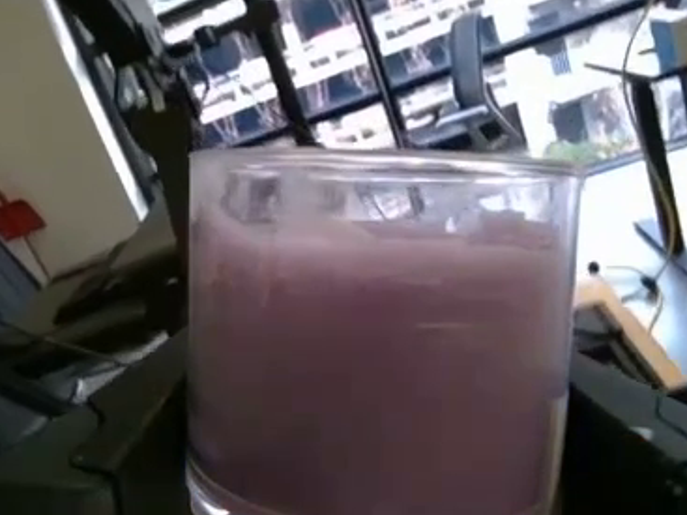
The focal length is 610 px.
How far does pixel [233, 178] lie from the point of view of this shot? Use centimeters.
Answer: It's 6.8 centimeters away.
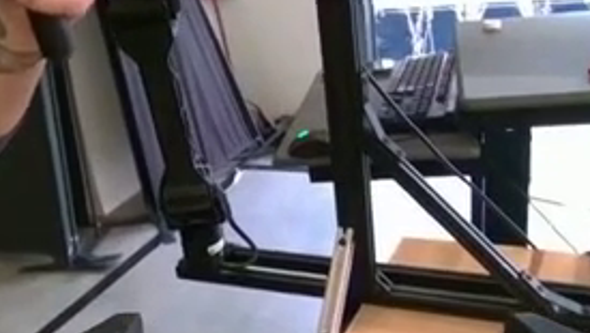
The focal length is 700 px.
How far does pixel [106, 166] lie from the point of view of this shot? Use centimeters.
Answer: It's 327.1 centimeters away.
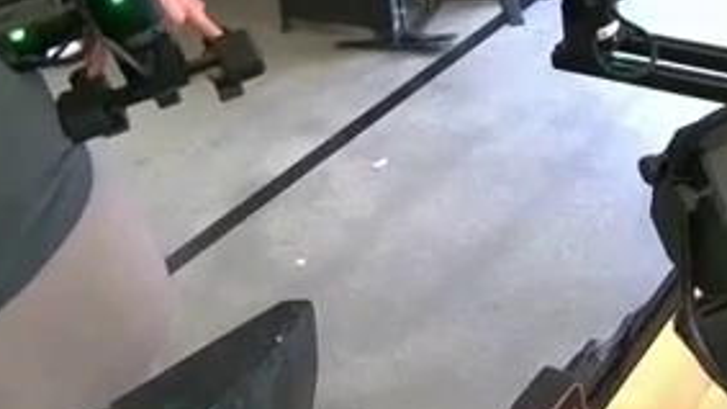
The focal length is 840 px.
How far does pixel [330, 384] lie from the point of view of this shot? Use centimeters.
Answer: It's 175.5 centimeters away.
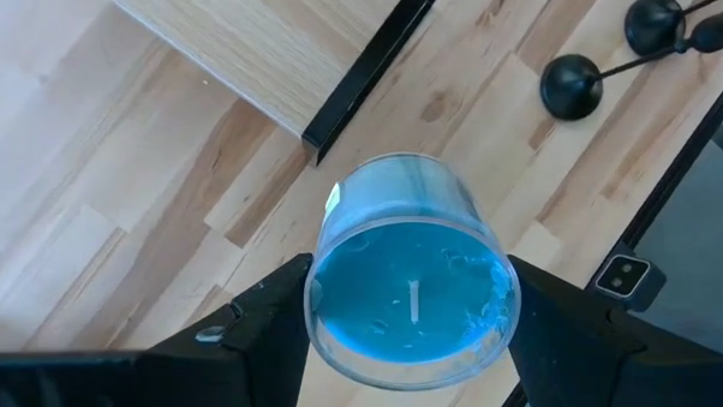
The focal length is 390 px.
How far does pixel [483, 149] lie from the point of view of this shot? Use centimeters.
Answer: It's 39.8 centimeters away.
